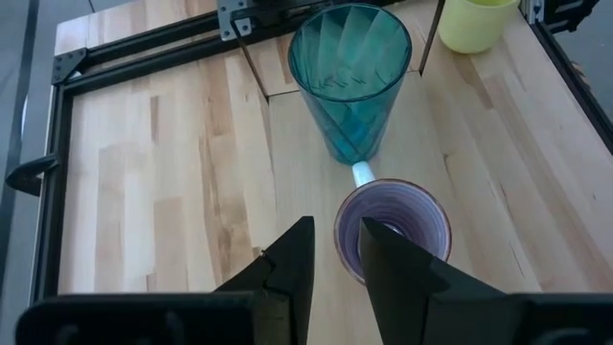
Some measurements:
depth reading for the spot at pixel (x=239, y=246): 40.1 centimetres
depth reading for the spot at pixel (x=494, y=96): 42.2 centimetres
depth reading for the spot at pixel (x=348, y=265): 23.1 centimetres
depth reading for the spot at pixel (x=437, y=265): 6.9 centimetres
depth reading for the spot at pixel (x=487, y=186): 38.2 centimetres
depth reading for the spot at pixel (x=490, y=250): 35.6 centimetres
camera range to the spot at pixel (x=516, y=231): 35.9 centimetres
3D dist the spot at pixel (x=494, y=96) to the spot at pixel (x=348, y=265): 34.4 centimetres
